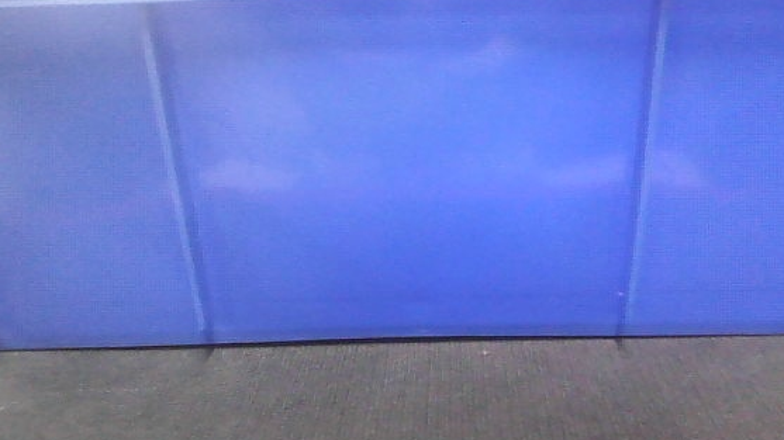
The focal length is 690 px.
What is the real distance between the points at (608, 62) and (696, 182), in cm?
6.7
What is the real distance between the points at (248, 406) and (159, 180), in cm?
10.4
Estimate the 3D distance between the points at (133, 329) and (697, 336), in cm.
26.7
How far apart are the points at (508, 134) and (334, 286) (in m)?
0.106
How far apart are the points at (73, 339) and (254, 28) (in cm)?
17.5
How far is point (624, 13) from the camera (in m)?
0.267
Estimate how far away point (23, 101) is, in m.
0.281
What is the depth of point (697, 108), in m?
0.283
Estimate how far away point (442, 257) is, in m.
0.306
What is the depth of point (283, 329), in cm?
32.6
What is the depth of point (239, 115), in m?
0.281
